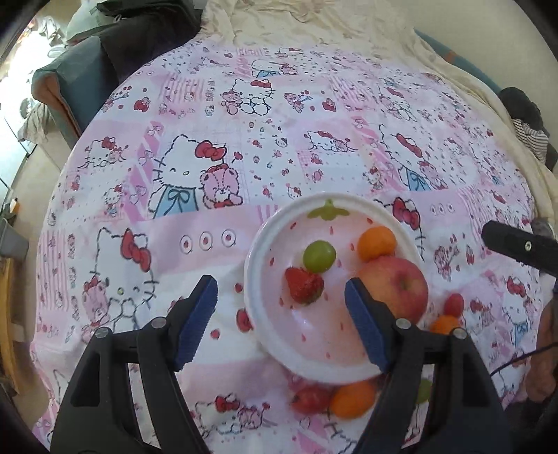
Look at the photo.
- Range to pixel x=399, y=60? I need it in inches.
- I'd say 25.0 in.
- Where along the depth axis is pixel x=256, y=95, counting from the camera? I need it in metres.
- Depth: 0.330 m.
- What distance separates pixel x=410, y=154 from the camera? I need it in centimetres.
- The depth is 29.7 cm.
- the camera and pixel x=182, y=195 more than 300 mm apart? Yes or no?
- no
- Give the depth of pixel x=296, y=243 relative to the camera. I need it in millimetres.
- About 224 mm.
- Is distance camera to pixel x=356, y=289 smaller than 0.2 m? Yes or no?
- yes
